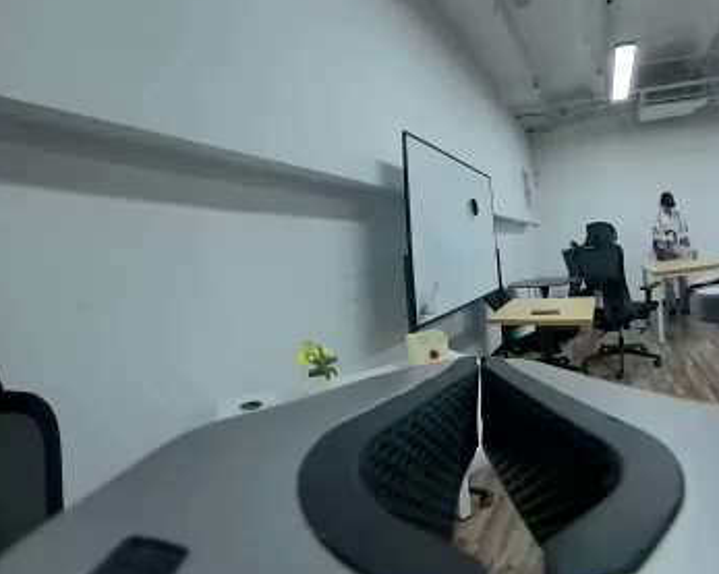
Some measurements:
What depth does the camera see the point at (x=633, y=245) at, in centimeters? 327 cm
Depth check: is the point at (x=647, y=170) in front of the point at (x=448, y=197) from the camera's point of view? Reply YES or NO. NO
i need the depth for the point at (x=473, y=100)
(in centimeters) 238 cm
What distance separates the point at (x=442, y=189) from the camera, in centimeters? 158 cm
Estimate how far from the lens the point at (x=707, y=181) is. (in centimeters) 236 cm
